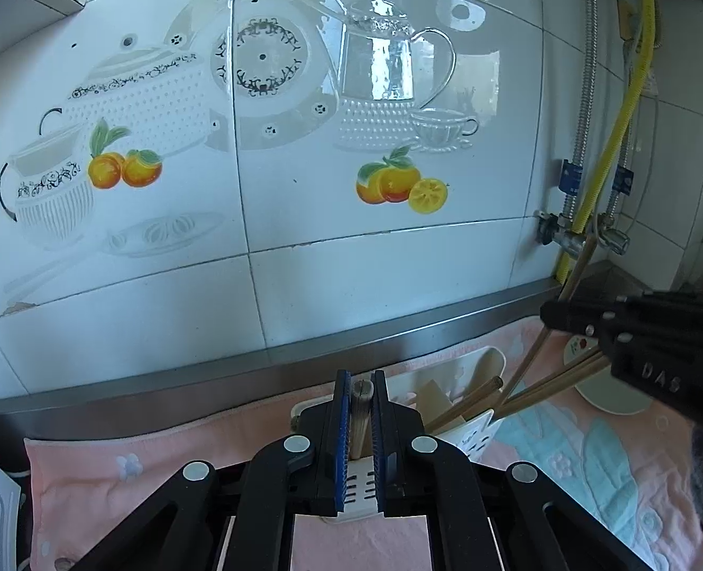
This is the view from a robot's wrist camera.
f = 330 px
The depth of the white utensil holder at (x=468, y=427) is 8.7 inches.
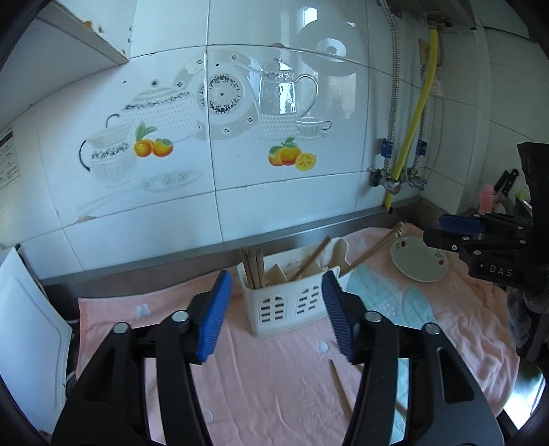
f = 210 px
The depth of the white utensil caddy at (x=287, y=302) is 12.2 inches.
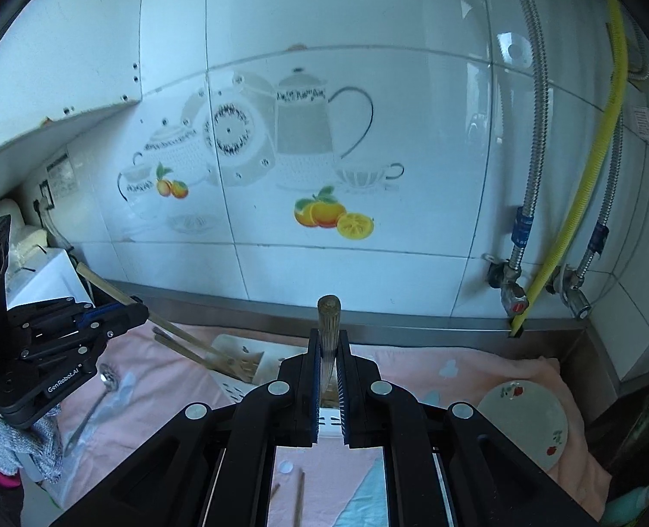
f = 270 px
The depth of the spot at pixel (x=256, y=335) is 16.4 inches.
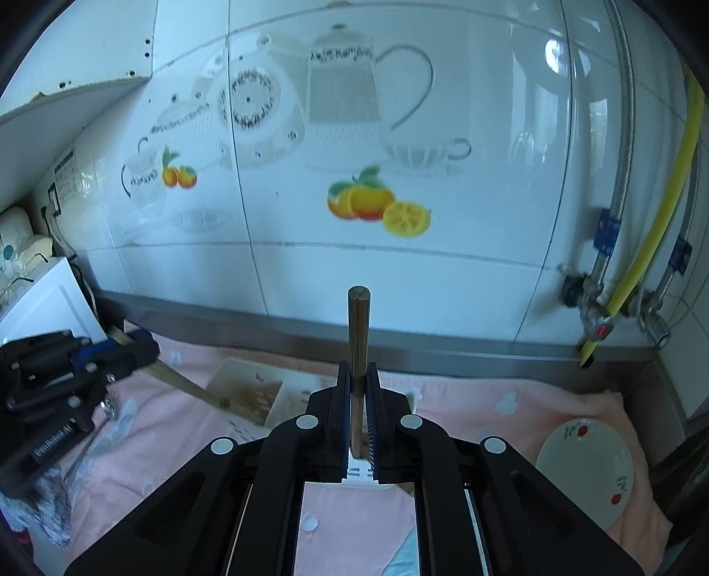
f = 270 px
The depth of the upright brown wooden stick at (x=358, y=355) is 4.0 inches.
